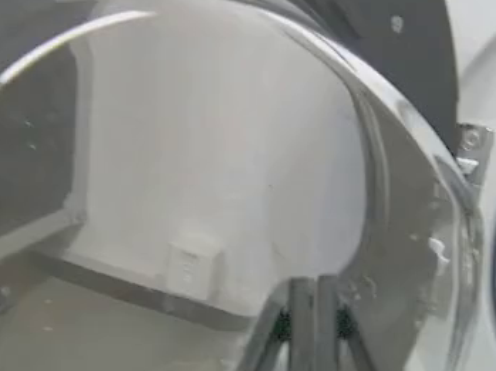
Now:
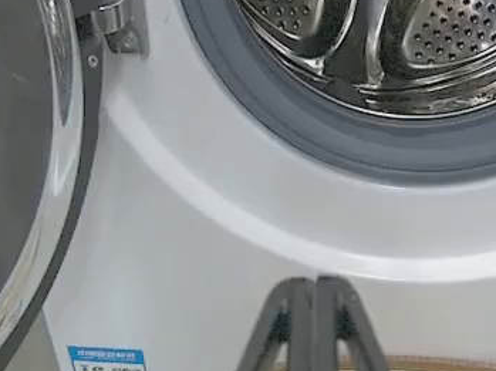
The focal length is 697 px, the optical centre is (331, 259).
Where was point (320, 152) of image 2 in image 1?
out of view
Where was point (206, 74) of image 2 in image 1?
[491, 343]
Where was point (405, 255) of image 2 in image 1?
out of view
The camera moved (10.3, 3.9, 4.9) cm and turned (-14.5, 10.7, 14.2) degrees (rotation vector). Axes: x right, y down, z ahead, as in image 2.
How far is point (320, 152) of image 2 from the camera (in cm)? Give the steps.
Match in image 1: out of view, so can't triangulate
Depth ~ 51.2 cm
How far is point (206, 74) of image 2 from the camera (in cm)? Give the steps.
Match in image 1: (491, 343)
Lens distortion: small
Corrected for the turn = (491, 343) rotated by (14.5, -10.7, -14.2) degrees = (353, 142)
Parallax in x = 353 - 206 = 147 px
Pixels from centre = 353 - 331 = 22 px
Depth = (focal length * move right - pixels from centre * move ahead) / parallax = (697 * 10.3 - 22 * 4.9) / 147 = (7179.1 - 107.8) / 147 = 7071.3 / 147 = 48.1 cm
